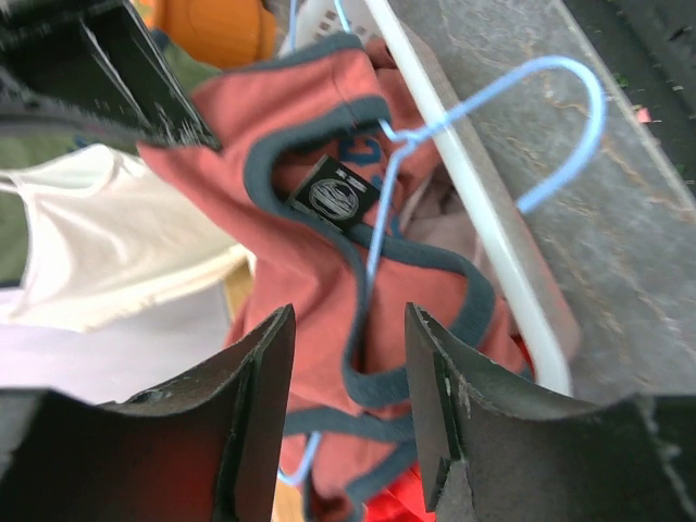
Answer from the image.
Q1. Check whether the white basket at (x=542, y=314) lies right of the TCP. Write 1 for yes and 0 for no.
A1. 1

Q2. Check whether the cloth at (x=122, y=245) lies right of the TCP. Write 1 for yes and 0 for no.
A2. 0

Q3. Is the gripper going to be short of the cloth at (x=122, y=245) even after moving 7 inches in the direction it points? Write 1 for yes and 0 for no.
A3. 1

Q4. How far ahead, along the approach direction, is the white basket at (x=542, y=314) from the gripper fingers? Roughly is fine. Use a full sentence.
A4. The gripper's remaining advance to be level with the white basket at (x=542, y=314) is 0.02 meters.

